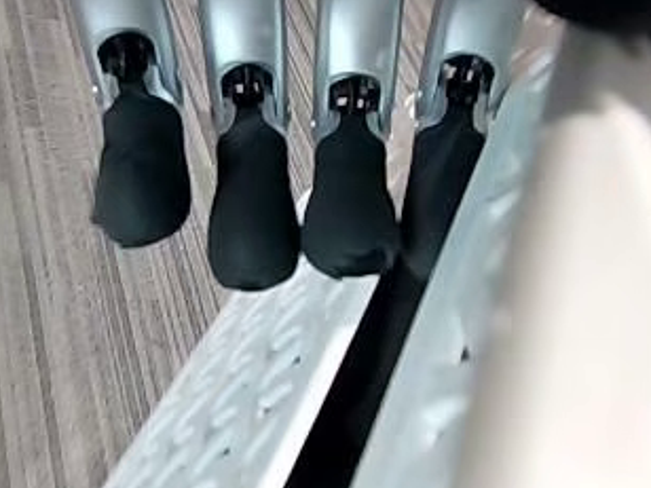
Prompt: Given the point at (138, 410) and the point at (408, 453), return the one closer to the camera.
Response: The point at (408, 453).

Prompt: How far is the point at (575, 250) from me, looking through this camera? A rough figure will do.
Response: About 7 cm.

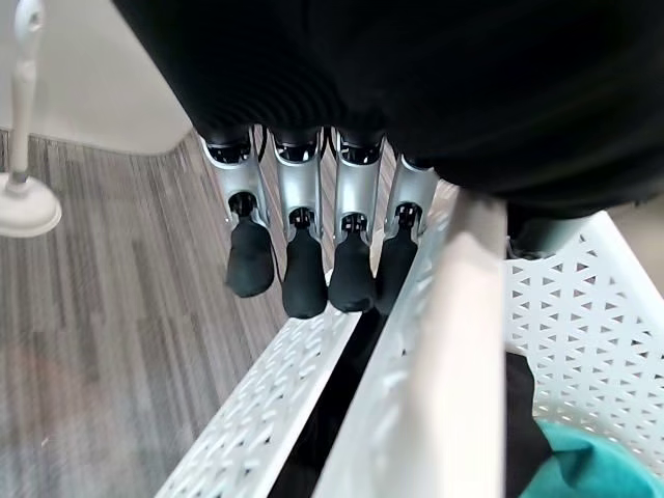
Prompt: Given the point at (467, 280) and the point at (5, 284), return the one closer to the camera.
Response: The point at (467, 280).

Prompt: How far is the point at (565, 194) from me, looking through this camera? A rough figure will do.
Response: About 7 cm.

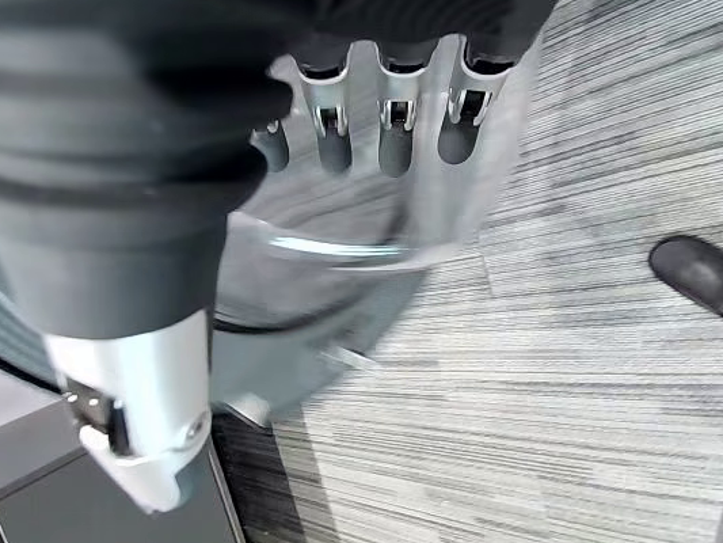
Prompt: Given the point at (388, 223) and the point at (696, 243), return the one closer to the camera.
Response: The point at (388, 223).

Prompt: How far is the point at (417, 173) from me, looking through this camera? A rough figure will do.
Response: About 21 cm.

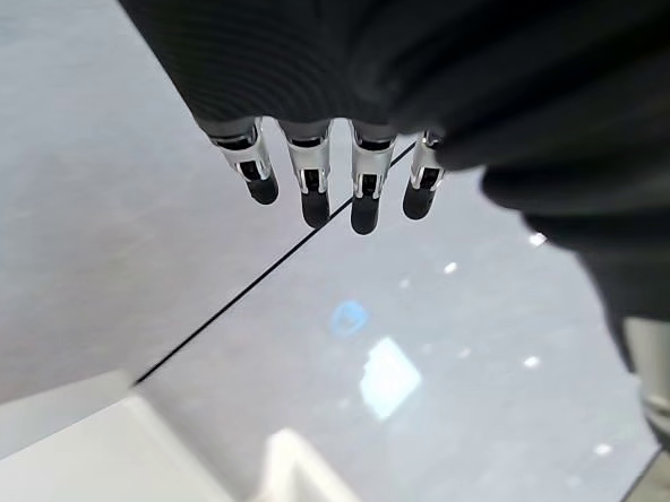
Prompt: Given the point at (381, 270) and the point at (629, 157), return the one closer to the camera.
Response: The point at (629, 157).

Prompt: How far is the point at (611, 400) from me, looking through this camera? A rough figure will do.
Response: About 53 cm.

